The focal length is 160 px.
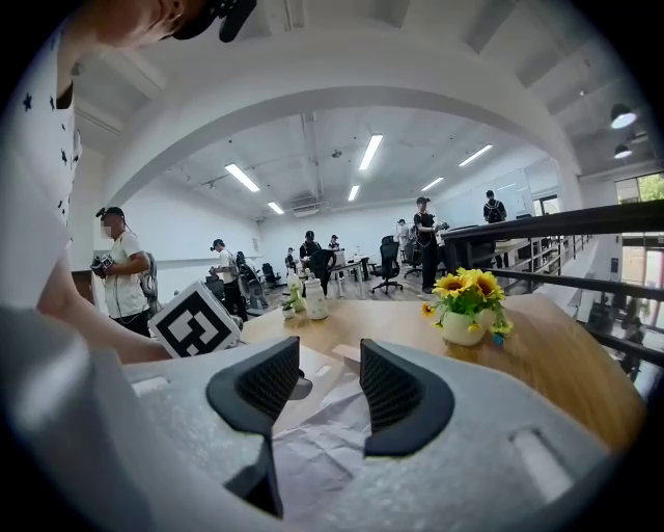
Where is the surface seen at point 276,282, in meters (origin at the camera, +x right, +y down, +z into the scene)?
(-2.038, 0.700, 5.699)

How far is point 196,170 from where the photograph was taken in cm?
248.3

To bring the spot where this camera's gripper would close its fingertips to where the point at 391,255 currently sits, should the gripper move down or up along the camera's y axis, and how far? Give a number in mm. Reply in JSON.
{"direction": "up", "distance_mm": 216}

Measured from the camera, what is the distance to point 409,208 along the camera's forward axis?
18.291 ft

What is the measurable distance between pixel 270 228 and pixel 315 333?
19.393ft

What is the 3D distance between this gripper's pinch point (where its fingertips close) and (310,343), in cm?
40.2

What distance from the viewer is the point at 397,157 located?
3.854m

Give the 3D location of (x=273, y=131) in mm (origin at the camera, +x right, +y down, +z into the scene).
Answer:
(-1062, -2445, 2309)

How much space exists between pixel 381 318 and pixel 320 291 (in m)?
0.260

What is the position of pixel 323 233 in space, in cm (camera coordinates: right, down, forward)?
(-27.6, -110.0, 564.1)

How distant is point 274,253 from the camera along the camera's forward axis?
5.713 meters

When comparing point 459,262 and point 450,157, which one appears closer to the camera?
point 459,262

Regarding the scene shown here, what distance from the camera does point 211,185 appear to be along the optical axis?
2654 millimetres

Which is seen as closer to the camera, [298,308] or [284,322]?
[284,322]

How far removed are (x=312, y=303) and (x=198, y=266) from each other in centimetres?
386.7

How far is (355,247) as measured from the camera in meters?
5.595

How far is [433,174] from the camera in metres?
4.675

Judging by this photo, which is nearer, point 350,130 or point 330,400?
point 330,400

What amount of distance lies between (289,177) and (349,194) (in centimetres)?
238.0

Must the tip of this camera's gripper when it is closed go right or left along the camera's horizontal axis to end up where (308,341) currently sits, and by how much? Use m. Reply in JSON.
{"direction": "left", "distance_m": 0.064}

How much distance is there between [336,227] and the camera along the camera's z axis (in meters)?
5.624

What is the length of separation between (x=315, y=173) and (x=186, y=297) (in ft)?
15.602

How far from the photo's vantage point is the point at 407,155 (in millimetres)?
3754

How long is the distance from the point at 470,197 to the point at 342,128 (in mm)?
4580

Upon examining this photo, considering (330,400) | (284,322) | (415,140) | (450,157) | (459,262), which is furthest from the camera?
(450,157)

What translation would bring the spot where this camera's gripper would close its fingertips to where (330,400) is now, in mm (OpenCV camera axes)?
(6, 190, 120)

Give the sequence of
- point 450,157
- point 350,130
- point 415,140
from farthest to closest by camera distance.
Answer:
point 450,157 → point 415,140 → point 350,130
